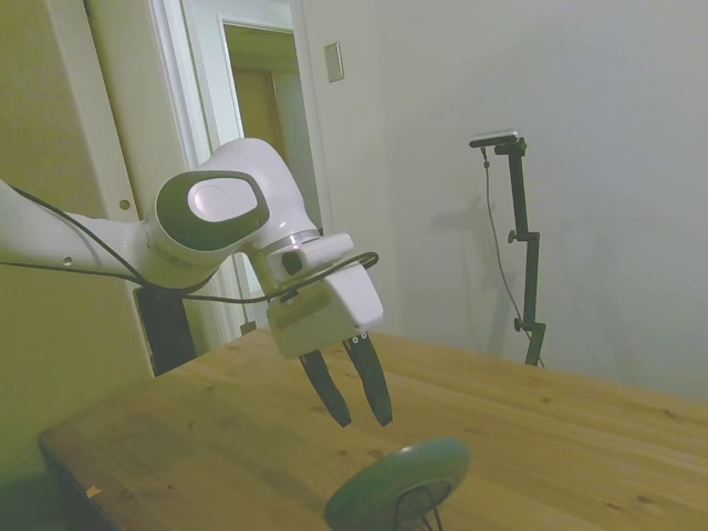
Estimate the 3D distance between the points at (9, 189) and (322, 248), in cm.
28.9
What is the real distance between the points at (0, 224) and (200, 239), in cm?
16.5
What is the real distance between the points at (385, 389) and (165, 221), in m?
0.28
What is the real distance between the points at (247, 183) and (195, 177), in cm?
5.2
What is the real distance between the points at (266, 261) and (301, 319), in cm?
8.0
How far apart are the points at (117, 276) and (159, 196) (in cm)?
13.6
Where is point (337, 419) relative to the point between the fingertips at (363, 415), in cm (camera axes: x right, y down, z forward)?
-3.0, 1.4, 2.5
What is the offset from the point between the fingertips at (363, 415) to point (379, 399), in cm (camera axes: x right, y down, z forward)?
1.7, -3.0, -4.0
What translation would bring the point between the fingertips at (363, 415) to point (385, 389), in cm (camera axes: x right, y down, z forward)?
2.3, -3.9, -3.4
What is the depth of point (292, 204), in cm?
49.1
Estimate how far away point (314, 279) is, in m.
0.44
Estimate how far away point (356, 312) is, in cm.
41.8
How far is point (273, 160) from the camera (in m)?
0.50
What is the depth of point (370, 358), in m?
0.46
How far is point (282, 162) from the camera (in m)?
0.51
